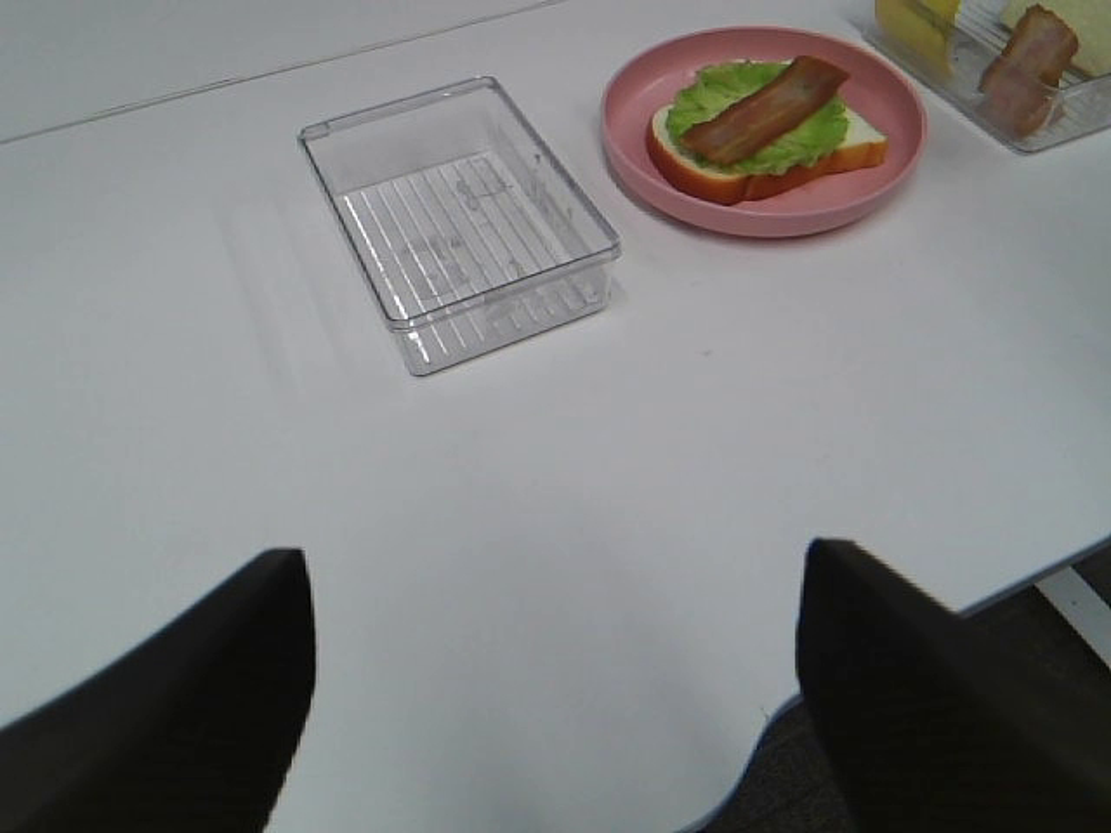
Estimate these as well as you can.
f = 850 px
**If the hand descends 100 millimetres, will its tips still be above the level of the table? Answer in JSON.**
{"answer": true}

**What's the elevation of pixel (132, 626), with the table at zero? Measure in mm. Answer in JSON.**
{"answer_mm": 0}

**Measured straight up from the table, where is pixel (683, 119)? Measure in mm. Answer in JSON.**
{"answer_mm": 27}

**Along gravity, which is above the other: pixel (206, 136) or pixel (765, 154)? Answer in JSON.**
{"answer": "pixel (765, 154)"}

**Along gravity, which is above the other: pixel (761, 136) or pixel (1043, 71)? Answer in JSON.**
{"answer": "pixel (1043, 71)"}

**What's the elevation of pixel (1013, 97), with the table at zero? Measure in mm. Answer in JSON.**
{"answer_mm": 31}

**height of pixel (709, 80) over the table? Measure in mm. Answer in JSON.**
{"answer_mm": 32}

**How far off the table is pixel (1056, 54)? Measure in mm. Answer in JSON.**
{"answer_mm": 74}

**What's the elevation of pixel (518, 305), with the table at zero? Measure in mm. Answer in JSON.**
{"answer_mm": 27}

